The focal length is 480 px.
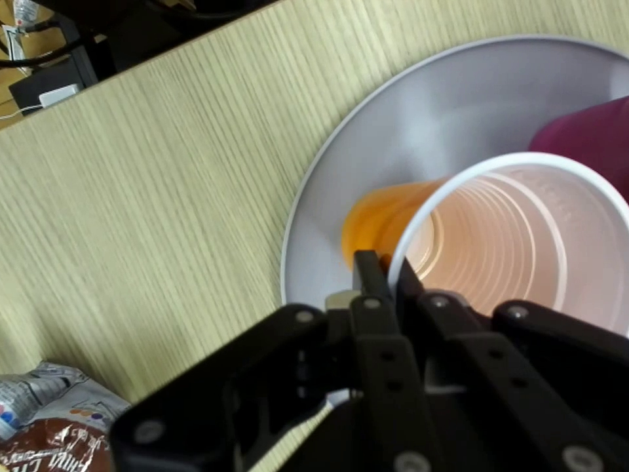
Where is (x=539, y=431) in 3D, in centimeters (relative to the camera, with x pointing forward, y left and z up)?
(7.7, -3.5, -3.1)

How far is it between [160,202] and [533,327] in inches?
8.80

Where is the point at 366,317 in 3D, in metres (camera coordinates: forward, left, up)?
(0.122, -0.013, -0.021)

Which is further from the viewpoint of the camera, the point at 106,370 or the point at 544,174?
the point at 106,370

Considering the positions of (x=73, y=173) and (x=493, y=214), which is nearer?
(x=493, y=214)

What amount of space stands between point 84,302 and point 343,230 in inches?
6.56

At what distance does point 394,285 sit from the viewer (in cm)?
15.0

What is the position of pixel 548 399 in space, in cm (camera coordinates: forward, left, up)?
(8.7, -4.1, -2.9)

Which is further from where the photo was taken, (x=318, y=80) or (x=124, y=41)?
(x=124, y=41)

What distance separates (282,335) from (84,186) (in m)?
0.217

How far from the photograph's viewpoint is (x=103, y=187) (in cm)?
27.9

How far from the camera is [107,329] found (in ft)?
0.978

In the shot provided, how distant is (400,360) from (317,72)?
0.210 metres

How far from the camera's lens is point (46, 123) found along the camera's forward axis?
270 millimetres

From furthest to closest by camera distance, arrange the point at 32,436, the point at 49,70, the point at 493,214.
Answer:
1. the point at 49,70
2. the point at 32,436
3. the point at 493,214

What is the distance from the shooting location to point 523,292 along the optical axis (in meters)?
0.201

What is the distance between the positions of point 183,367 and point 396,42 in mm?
235

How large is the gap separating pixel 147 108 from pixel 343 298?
18.4cm

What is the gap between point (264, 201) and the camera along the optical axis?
285mm

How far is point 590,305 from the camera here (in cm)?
17.1

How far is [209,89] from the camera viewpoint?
0.270 meters

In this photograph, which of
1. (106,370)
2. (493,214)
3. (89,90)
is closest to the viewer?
(493,214)

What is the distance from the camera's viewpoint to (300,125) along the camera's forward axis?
0.277 metres
